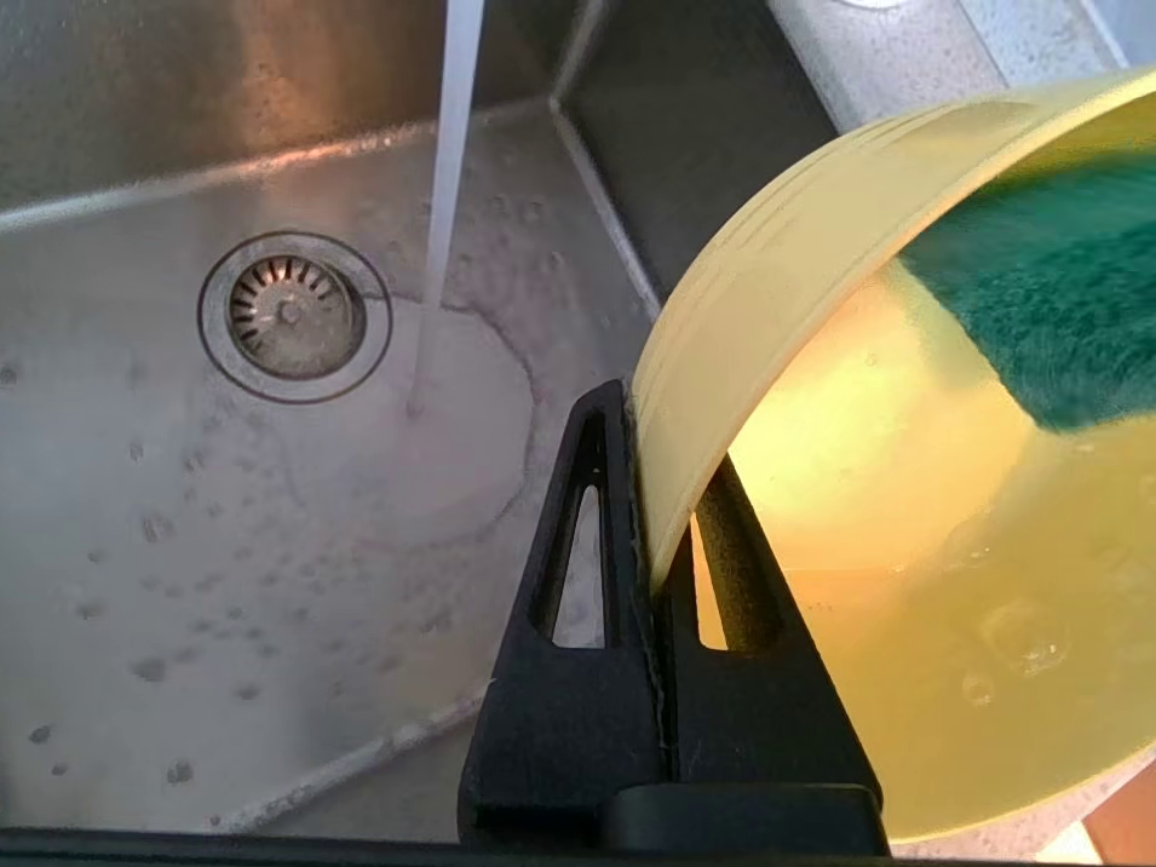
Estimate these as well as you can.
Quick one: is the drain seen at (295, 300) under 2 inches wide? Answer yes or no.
No
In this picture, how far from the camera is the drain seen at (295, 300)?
20.5 inches
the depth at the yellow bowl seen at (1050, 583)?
6.1 inches
